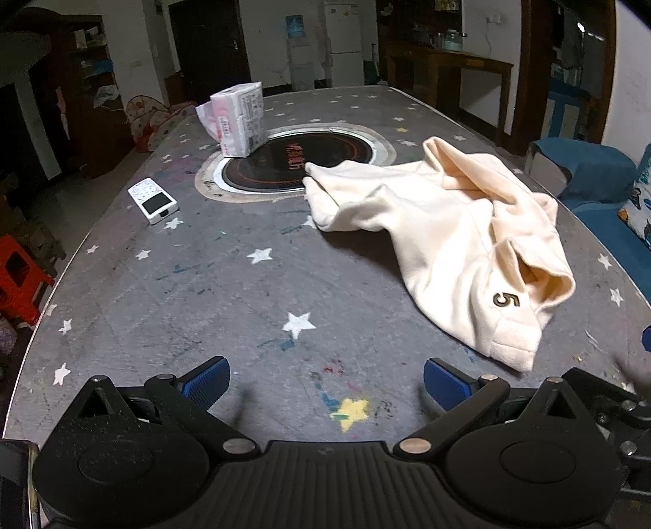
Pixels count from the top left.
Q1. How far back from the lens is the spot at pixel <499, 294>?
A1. 20.2 cm

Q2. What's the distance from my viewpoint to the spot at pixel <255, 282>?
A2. 25.4 cm

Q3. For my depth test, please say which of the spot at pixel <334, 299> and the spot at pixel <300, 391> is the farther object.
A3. the spot at pixel <334, 299>

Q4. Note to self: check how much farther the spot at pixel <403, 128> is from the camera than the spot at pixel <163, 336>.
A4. 28.8 cm

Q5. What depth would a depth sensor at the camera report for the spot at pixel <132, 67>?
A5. 244.8 cm

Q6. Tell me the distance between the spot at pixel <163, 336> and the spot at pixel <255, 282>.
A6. 9.2 cm

